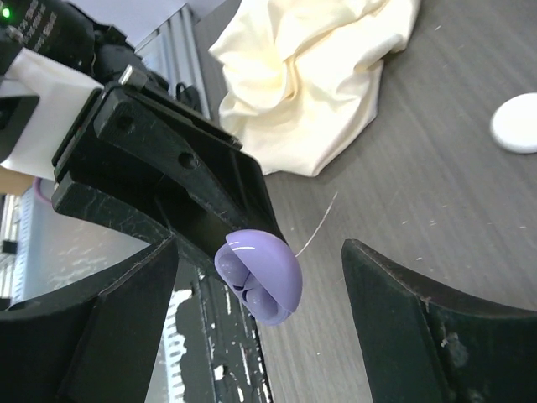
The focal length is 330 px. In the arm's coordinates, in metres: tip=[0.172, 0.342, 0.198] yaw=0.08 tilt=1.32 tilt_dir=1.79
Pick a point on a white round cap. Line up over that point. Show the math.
White round cap: at (513, 123)
Going straight down, the gripper lands at: (259, 244)
Offset right in the picture: about 0.143 m
Offset up in the picture: about 0.119 m
Picture right, in the arm's axes = (cos(yaw), sin(yaw)) = (cos(0.08), sin(0.08)) = (0.997, 0.080)
Picture up, in the arm's axes = (-sin(yaw), cos(yaw)) = (-0.080, 0.997)
Move = offset right * picture right + offset up * picture up = 0.143 * (0.997, 0.080) + 0.119 * (-0.080, 0.997) = (0.133, 0.130) m
Goal = tip + move = (0.172, 0.342) + (0.133, 0.130) = (0.305, 0.472) m
Distance to move = sqrt(0.133^2 + 0.130^2) = 0.186 m
Lined up already (within 0.02 m)? 0.186 >= 0.02, so no
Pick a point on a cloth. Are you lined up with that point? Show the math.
Cloth: at (300, 60)
Going straight down, the gripper lands at: (259, 244)
Offset right in the picture: about -0.018 m, after correcting for the viewing angle (in raw pixels, the point is right of the landing spot)
Offset up in the picture: about 0.229 m
Picture right, in the arm's axes = (cos(yaw), sin(yaw)) = (cos(0.08), sin(0.08)) = (0.997, 0.080)
Picture up, in the arm's axes = (-sin(yaw), cos(yaw)) = (-0.080, 0.997)
Move = offset right * picture right + offset up * picture up = -0.018 * (0.997, 0.080) + 0.229 * (-0.080, 0.997) = (-0.036, 0.227) m
Goal = tip + move = (0.172, 0.342) + (-0.036, 0.227) = (0.136, 0.569) m
Distance to move = sqrt((-0.036)^2 + 0.227^2) = 0.230 m
Lined up (within 0.02 m)? 0.230 >= 0.02, so no
